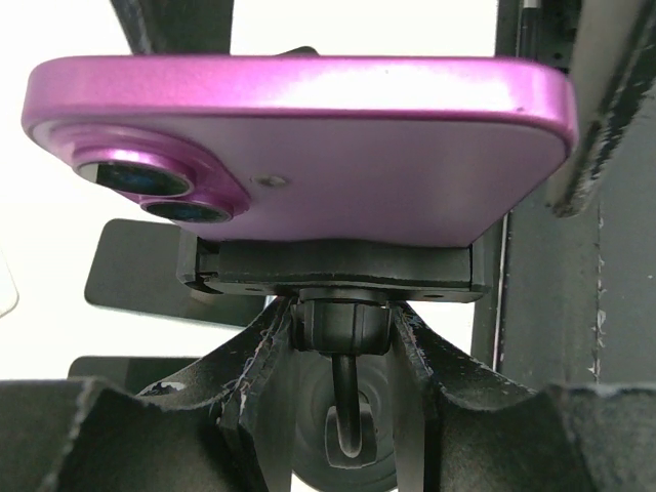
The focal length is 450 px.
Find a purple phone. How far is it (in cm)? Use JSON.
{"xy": [260, 148], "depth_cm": 5.7}
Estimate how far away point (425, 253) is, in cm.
10.0
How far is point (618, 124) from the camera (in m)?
0.075
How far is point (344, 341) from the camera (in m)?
0.102
